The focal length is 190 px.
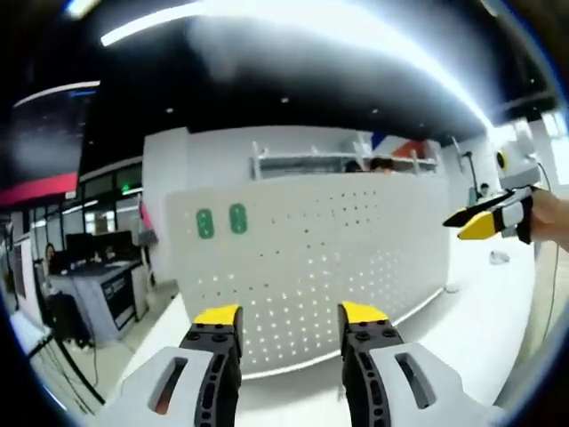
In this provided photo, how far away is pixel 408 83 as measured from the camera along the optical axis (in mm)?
1765

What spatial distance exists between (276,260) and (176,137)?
288.6 centimetres

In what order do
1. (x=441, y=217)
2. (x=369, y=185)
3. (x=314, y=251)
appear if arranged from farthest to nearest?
(x=441, y=217) → (x=369, y=185) → (x=314, y=251)

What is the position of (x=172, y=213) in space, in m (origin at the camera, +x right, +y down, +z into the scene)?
(-0.173, -0.005, 0.249)

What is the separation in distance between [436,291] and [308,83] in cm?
244.2

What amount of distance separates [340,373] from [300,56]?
7.685 feet

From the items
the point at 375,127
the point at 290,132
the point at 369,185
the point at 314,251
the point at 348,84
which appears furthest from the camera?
the point at 375,127

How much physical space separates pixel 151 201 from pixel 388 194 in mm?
2824

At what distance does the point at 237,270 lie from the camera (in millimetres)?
275

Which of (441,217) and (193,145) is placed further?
(193,145)

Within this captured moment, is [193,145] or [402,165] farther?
[402,165]

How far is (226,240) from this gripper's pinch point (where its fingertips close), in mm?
172

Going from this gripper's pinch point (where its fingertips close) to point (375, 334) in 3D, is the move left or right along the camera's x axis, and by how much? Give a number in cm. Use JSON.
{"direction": "right", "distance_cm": 4.3}

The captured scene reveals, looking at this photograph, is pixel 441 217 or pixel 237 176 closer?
pixel 441 217

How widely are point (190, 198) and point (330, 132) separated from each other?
132.42 inches

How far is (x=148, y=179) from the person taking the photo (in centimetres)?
217.1

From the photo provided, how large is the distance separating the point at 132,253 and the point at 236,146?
2.255 meters

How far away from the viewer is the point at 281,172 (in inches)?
111.76

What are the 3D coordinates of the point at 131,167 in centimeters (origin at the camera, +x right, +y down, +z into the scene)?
(-290.3, -92.2, 253.5)

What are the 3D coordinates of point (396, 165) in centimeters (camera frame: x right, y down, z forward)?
(206.2, -98.9, 305.8)

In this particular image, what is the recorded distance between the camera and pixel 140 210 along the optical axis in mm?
2004

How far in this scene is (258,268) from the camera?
28.3 centimetres

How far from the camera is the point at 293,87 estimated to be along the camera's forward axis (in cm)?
199.7

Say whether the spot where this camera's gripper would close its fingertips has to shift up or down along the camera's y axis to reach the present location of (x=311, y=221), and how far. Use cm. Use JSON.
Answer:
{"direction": "up", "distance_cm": 4.4}

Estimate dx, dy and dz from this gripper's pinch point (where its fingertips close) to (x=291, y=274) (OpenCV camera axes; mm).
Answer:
(9, 42, 173)

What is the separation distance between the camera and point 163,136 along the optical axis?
223.5cm

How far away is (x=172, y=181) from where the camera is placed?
2.285 m
